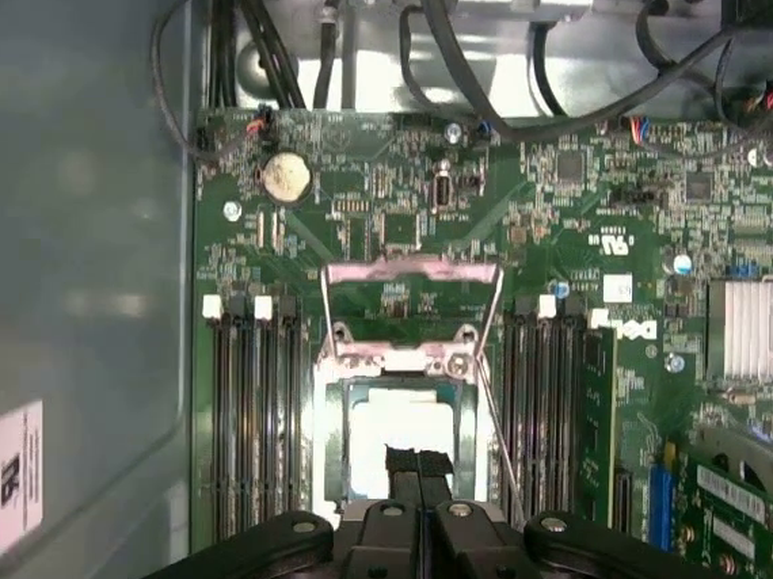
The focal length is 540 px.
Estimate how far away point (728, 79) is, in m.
0.253
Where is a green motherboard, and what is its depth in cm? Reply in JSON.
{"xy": [627, 247], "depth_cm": 24.0}
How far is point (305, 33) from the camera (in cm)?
25.3
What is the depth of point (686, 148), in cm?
24.0
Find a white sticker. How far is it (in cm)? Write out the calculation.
Location: (18, 496)
Edge pixels: (18, 408), (18, 540)
Size in the image = 540 - 408 = 132 px
True size ~ 3.1 cm
Depth = focal length * true size / size in the image = 540 * 3.1 / 132 = 12.7 cm
